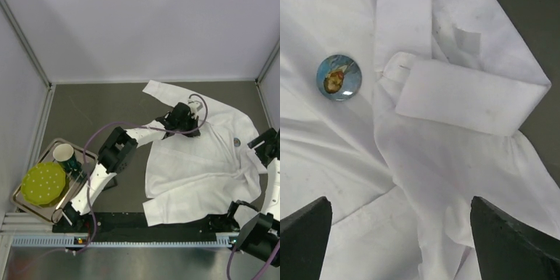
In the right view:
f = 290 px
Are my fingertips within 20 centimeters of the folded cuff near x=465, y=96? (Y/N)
Y

